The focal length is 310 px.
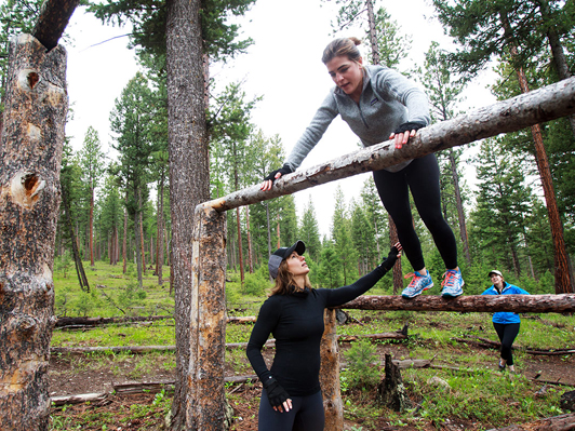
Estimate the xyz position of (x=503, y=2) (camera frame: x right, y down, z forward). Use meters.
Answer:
(6.42, -6.35, 9.18)

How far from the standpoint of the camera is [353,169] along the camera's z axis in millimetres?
2109

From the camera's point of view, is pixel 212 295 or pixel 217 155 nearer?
pixel 212 295

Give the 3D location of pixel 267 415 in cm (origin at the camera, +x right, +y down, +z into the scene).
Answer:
(-16, 156, 239)

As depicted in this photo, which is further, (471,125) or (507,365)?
(507,365)

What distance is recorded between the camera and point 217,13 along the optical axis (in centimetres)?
610

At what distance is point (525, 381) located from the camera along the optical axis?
6102 millimetres

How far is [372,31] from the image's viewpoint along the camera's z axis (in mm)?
11627

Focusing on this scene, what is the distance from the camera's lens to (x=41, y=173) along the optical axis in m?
2.37

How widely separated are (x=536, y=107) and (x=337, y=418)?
385 centimetres

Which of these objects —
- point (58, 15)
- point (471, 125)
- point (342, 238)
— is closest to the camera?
point (471, 125)

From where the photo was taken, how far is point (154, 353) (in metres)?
8.11

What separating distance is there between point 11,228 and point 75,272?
32261 mm

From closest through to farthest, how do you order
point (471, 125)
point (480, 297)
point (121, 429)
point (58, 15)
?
point (471, 125) < point (58, 15) < point (480, 297) < point (121, 429)

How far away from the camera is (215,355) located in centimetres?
311

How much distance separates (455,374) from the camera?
665 cm

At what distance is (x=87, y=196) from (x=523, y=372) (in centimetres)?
3901

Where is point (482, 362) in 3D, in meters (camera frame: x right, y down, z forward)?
(4.87, 3.67, 7.68)

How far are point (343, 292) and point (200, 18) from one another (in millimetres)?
5778

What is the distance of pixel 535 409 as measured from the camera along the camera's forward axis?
4.97 m

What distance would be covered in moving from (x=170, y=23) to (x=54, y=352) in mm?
8193

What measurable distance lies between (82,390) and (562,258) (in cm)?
1554

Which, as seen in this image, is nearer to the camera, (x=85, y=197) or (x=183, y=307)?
(x=183, y=307)
